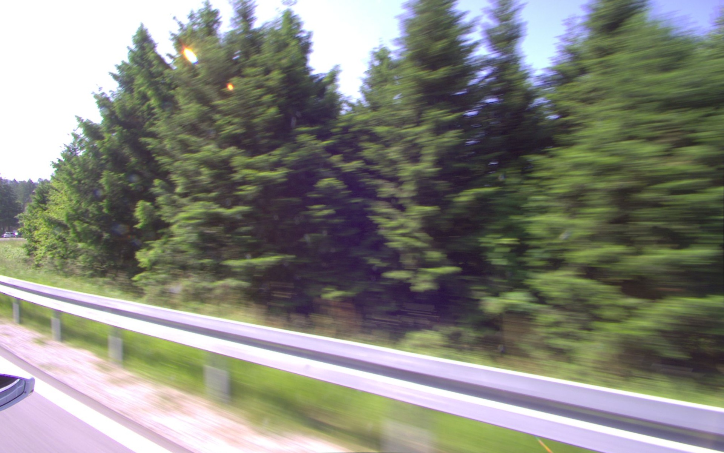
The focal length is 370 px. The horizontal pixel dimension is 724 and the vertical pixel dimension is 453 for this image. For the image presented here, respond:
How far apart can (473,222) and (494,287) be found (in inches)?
111

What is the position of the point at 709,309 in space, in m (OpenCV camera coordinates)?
(5.32, 1.12, 5.68)

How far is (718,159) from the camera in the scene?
609 cm

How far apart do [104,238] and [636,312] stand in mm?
19611

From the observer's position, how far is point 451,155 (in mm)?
10362

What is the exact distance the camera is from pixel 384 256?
33.2 ft

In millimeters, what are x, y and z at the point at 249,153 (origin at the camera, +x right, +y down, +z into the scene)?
(-3426, -2334, 11225)

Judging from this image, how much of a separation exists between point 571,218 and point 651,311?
111 inches

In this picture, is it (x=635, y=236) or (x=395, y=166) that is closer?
(x=635, y=236)

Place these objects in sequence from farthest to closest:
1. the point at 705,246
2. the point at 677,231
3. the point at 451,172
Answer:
the point at 451,172, the point at 677,231, the point at 705,246

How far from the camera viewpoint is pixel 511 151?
525 inches

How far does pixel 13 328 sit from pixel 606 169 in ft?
35.2

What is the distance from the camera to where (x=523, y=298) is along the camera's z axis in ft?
28.1

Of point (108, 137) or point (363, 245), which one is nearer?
point (363, 245)

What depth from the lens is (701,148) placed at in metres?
6.18

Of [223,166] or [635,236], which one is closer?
[635,236]

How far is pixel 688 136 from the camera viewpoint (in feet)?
21.7

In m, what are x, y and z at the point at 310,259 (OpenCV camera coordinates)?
(-1.53, 0.73, 10.93)

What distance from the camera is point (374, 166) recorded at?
12727 mm

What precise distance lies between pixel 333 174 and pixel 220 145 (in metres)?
4.23

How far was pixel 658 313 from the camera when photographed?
238 inches

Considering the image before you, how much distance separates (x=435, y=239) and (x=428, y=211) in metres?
1.29

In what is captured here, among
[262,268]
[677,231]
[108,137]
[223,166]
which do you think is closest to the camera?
[677,231]
